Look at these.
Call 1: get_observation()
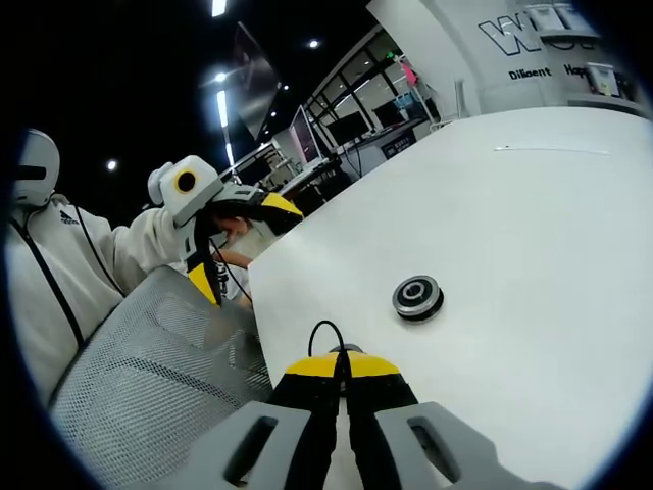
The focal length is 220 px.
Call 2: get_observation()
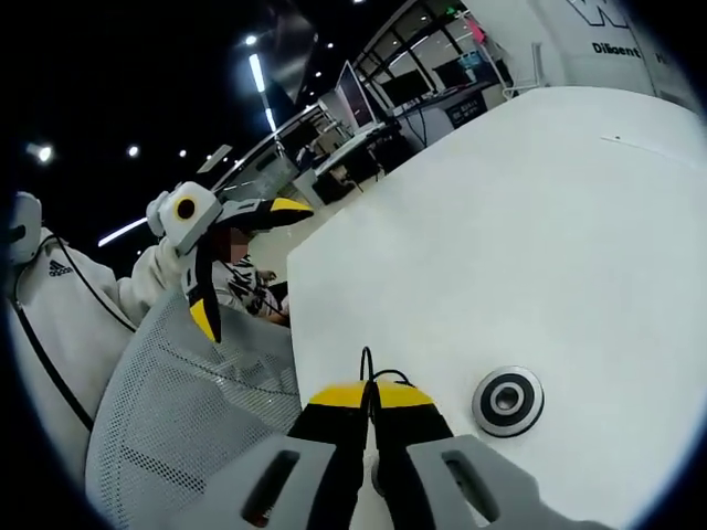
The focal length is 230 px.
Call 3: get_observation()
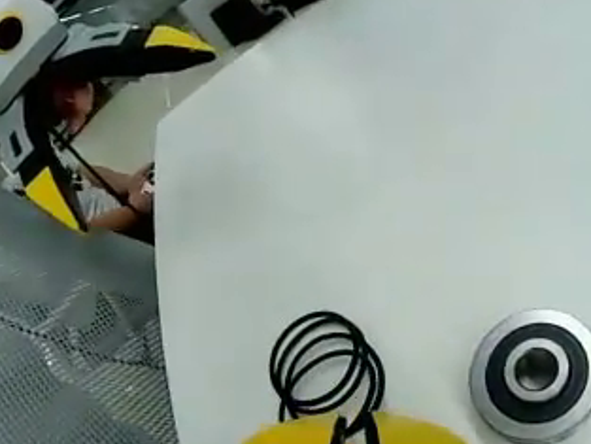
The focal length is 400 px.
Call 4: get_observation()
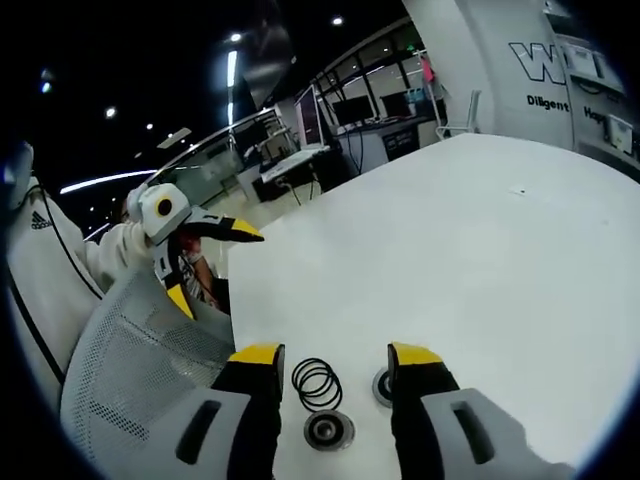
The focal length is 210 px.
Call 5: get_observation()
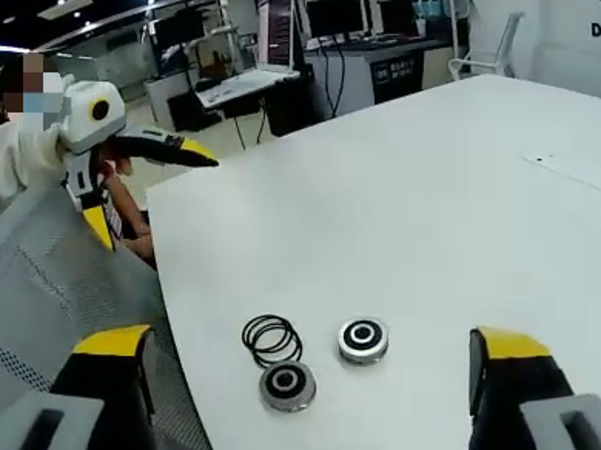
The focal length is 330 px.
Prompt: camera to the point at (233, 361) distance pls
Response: 27.2 cm

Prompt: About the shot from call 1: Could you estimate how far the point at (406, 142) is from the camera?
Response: 206.5 cm

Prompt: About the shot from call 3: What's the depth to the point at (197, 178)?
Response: 34.3 cm

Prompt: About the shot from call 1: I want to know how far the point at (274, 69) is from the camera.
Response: 47.6 cm

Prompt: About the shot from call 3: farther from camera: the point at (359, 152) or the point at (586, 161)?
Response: the point at (359, 152)

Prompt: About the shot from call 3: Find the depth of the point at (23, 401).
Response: 16.0 cm

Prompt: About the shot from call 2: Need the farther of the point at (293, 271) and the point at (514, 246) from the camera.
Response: the point at (293, 271)

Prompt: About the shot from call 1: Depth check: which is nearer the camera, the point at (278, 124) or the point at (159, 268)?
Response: the point at (159, 268)

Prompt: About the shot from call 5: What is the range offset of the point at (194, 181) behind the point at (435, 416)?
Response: 41.7 cm

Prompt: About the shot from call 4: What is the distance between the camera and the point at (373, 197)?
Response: 49.4 cm

